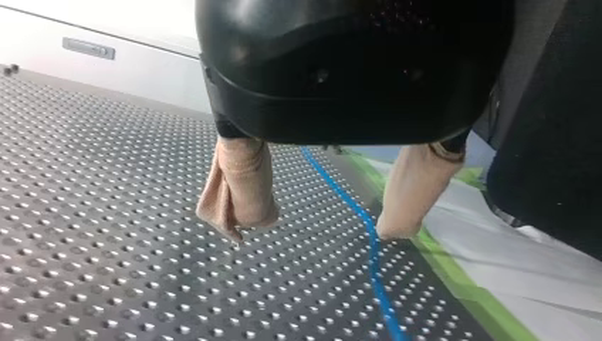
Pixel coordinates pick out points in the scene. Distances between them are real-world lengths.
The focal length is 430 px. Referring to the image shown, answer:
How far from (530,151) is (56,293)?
2.479 feet

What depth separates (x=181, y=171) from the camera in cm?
47.8

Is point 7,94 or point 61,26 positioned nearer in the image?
point 7,94

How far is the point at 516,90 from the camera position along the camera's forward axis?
105.7 cm

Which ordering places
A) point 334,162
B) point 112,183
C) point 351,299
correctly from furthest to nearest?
point 334,162, point 112,183, point 351,299

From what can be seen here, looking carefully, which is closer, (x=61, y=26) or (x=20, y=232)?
(x=20, y=232)

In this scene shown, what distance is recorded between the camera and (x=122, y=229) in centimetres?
33.8

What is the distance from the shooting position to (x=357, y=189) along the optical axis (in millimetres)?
603

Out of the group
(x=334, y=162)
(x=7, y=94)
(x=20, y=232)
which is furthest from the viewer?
(x=334, y=162)

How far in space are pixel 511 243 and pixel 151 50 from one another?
2.977 feet

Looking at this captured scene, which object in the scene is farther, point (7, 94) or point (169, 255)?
point (7, 94)

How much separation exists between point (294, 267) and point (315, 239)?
6.5cm

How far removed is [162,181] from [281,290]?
0.189 meters

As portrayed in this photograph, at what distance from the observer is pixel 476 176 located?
2.938ft

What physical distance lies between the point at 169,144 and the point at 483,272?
40.2 cm

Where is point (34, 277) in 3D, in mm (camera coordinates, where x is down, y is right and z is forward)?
(57, -164, 262)

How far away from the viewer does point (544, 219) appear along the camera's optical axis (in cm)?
75.4

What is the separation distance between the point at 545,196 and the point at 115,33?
100.4 cm

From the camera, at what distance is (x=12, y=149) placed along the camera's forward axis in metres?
0.406

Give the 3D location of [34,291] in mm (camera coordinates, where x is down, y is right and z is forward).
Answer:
(63, -158, 251)

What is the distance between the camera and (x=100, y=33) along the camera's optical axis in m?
1.036

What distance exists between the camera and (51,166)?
15.71 inches

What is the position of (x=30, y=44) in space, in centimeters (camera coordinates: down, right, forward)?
(-32.4, -64.1, 100.5)
